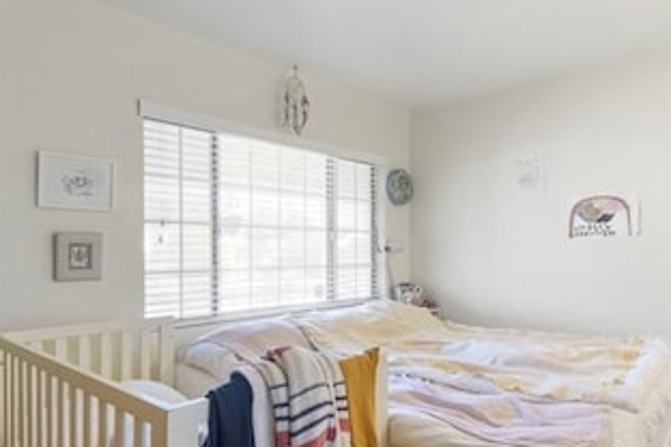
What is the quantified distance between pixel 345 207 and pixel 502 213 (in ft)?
4.00

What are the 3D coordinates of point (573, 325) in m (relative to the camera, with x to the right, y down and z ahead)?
(1.68, 0.73, 3.42)

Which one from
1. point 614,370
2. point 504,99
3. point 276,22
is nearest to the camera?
point 614,370

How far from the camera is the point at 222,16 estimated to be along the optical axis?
2704 millimetres

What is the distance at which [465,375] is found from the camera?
224cm

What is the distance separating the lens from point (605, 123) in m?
3.35

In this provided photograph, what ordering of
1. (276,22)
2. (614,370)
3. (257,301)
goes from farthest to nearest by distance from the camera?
(257,301)
(276,22)
(614,370)

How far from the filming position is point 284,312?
3364mm

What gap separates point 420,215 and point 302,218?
1.26 meters

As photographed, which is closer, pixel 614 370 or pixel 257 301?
pixel 614 370

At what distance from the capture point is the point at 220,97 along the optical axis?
3061mm

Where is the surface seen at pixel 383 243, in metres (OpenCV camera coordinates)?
(0.42, 0.19, 4.15)

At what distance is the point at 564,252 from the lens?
3481 mm

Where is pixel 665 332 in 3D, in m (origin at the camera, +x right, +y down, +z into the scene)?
(2.08, 0.69, 3.03)

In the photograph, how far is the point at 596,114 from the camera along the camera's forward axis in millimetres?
3390

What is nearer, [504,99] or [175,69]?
[175,69]

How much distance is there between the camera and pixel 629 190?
3.22 m

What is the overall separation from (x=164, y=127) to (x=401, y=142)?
2.16 m

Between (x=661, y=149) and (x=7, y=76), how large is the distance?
11.8 ft

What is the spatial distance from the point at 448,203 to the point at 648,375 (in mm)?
2296

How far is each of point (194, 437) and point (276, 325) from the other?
1684 mm

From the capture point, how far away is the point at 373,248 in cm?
415

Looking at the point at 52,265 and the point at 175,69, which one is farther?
the point at 175,69
